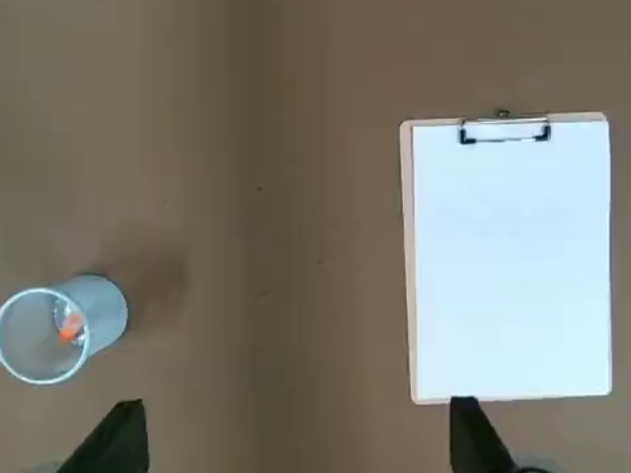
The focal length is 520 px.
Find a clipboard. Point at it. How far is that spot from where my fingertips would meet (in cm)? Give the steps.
Where the fingertips would meet: pixel (302, 401), depth ≈ 15.6 cm
Clipboard: pixel (506, 191), depth ≈ 56.1 cm
Ahead = object depth - fingertip depth = 56.1 - 15.6 = 40.5 cm
Right of the fingertips ≈ 19.9 cm
Down from the fingertips ≈ -8.5 cm
Total distance = sqrt(ahead^2 + right^2 + down^2) = sqrt(40.5^2 + 19.9^2 + (-8.5)^2) = 45.9 cm
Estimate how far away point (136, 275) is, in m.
0.57
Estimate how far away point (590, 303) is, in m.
0.57
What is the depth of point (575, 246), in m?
0.56
